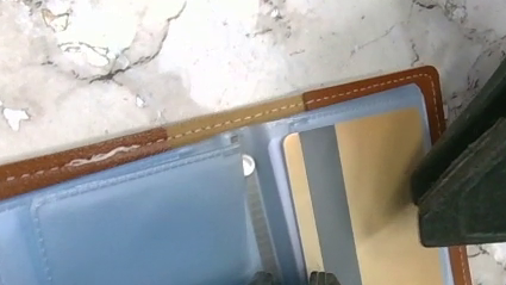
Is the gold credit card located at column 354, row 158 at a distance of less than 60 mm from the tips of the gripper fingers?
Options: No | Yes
Yes
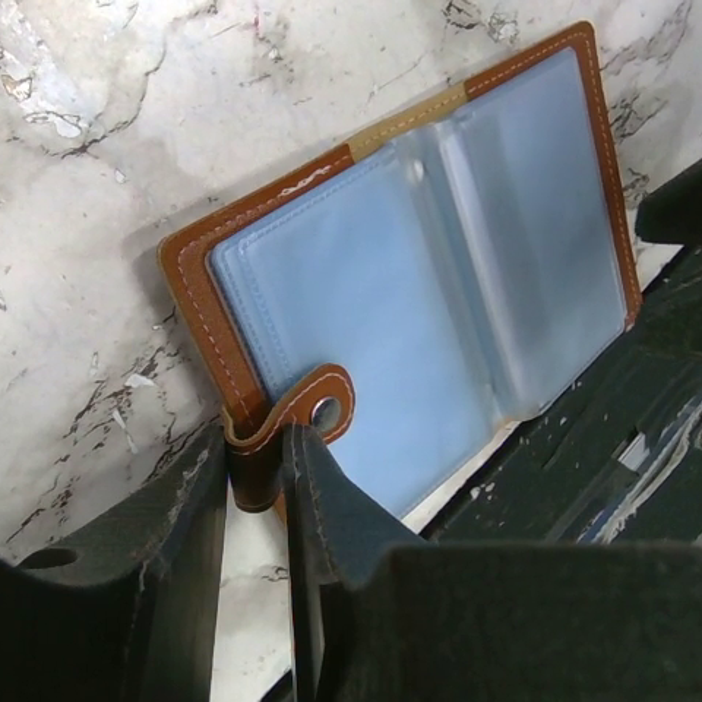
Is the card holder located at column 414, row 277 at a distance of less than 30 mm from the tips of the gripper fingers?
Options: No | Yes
No
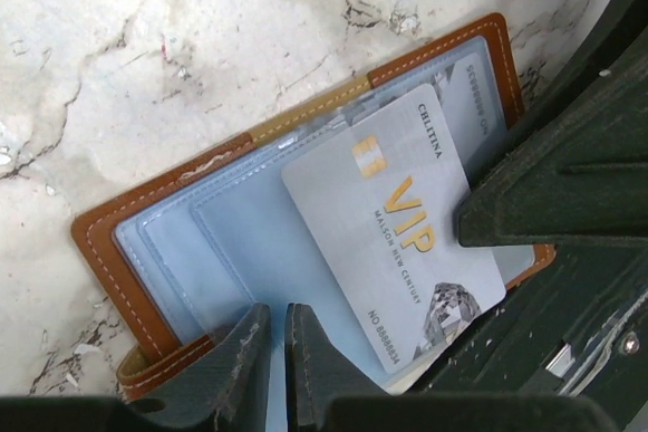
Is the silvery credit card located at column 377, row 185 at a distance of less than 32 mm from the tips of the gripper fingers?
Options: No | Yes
No
